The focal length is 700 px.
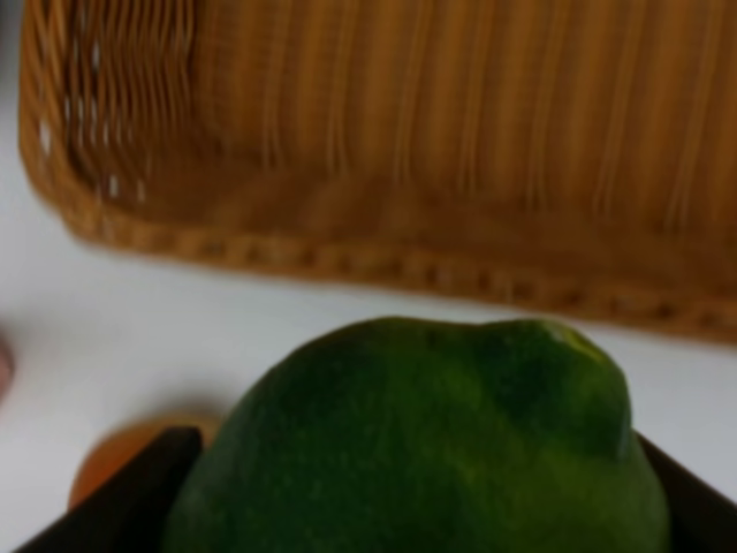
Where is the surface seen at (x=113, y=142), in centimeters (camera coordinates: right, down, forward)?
(-8.1, -4.3, 22.1)

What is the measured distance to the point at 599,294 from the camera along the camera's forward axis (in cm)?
20.6

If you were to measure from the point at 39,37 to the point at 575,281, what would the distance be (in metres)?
0.169

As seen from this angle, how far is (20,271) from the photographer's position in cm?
27.4

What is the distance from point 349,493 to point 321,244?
5.34 inches

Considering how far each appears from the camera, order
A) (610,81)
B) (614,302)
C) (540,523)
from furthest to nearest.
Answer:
(610,81)
(614,302)
(540,523)

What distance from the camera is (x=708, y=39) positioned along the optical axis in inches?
10.13

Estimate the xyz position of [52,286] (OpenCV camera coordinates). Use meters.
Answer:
(-0.124, 0.003, 0.274)

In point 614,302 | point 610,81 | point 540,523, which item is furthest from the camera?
point 610,81

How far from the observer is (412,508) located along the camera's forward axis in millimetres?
76

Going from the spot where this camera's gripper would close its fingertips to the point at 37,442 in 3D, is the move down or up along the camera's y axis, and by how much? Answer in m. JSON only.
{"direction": "down", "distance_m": 0.035}

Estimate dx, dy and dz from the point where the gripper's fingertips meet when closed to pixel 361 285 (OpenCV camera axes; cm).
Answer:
(-0.6, -2.8, 8.8)

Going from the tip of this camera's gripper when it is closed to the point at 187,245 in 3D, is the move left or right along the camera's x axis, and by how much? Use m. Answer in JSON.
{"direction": "left", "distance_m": 0.057}

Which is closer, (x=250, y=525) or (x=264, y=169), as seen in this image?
(x=250, y=525)

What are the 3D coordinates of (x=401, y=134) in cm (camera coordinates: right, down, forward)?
(1.1, -5.3, 25.9)

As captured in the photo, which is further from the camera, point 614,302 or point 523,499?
point 614,302

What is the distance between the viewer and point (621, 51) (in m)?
0.256

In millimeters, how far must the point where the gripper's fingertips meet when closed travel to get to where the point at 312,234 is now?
101

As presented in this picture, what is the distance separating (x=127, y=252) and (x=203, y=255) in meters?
0.022

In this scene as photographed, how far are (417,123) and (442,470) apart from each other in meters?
0.197

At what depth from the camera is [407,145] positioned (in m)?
0.259

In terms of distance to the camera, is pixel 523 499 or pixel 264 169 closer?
pixel 523 499

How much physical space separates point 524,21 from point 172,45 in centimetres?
12.4

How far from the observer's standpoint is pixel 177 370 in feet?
0.902

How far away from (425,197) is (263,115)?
0.223 ft

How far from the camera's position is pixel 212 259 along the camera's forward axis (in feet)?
0.684

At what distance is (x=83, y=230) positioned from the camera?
205mm
